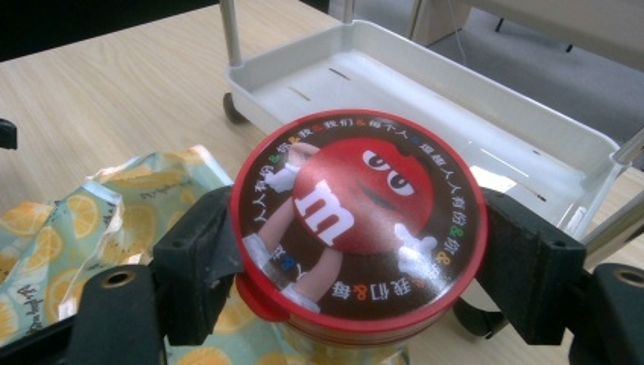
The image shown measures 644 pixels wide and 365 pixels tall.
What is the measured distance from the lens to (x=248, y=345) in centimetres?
21.9

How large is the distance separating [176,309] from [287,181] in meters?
0.038

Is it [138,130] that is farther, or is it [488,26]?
[488,26]

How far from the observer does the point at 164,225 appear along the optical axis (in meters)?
0.252

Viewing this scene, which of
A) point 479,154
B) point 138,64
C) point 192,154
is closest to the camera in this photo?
point 192,154

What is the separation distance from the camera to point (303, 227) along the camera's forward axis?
3.08 inches

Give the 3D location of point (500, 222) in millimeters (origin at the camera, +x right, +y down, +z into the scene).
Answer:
(44, 10, 80)

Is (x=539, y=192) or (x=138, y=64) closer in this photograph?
(x=539, y=192)

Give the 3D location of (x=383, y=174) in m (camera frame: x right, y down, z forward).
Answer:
(0.016, -0.002, 0.087)

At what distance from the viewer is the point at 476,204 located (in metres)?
0.083

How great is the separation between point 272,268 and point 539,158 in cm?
32.6

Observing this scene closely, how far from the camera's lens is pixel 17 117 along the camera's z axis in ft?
1.204

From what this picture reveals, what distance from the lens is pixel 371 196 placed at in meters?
0.083

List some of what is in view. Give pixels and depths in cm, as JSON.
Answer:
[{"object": "lid", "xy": [357, 189], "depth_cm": 8.4}]

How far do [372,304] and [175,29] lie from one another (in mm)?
572

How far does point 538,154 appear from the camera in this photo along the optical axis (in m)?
0.316

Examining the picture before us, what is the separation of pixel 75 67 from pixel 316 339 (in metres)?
0.521

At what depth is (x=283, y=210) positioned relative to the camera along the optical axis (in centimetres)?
8.1
